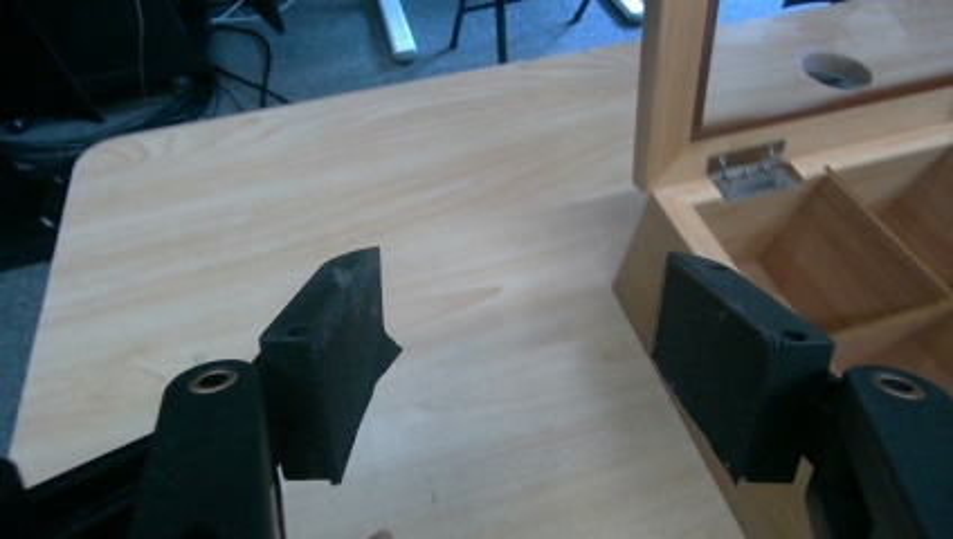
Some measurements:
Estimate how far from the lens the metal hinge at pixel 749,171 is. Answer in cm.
I'd say 20.7 centimeters.

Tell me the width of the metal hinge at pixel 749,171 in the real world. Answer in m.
Best guess: 0.018 meters.

